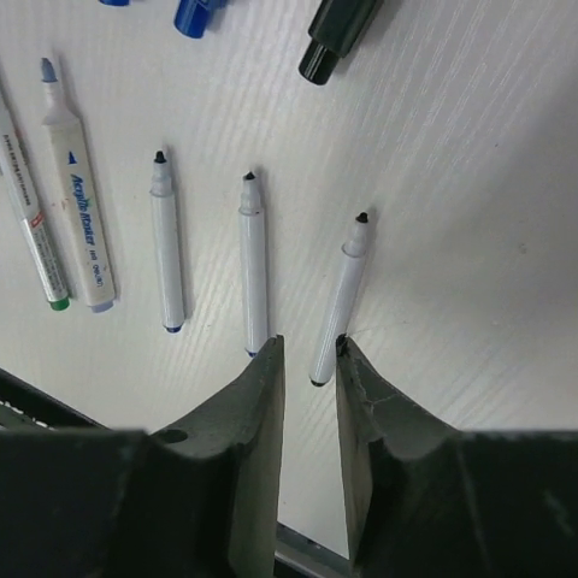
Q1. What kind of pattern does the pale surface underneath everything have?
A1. It has fine, streaky parallel lines running across it.

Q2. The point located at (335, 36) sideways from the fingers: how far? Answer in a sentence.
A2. For the fingers to line up with the point located at (335, 36), the hand should shift 0.7 cm right.

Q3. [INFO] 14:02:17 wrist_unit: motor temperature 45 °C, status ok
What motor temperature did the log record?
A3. 45 °C

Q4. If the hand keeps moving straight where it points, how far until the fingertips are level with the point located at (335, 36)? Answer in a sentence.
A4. In the pointing direction, the distance still to close between the jaws and the point located at (335, 36) is 4.0 cm.

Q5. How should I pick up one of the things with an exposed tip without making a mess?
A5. Hold the barrel, avoid the tip

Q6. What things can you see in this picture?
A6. Several markers and dark gripper jaws

